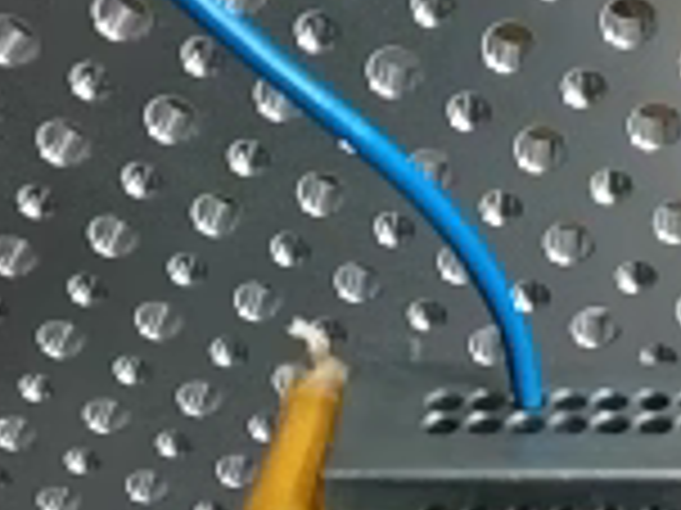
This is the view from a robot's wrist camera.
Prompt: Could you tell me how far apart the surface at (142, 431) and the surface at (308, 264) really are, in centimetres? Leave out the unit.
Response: 5.7

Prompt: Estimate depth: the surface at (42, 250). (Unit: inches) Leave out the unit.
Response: 10.3

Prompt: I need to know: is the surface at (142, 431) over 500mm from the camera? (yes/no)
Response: no

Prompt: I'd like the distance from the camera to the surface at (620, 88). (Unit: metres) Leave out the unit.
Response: 0.222

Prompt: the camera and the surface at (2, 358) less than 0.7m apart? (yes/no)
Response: yes

